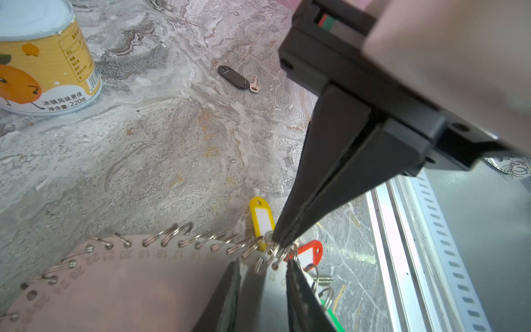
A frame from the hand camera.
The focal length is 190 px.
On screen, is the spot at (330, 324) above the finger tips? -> no
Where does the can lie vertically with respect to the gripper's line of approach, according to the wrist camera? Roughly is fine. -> up by 77 mm
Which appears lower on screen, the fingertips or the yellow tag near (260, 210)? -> the fingertips
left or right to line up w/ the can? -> left
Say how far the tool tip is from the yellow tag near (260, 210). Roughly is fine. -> 68 mm
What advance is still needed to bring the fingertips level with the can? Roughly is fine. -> 91 mm
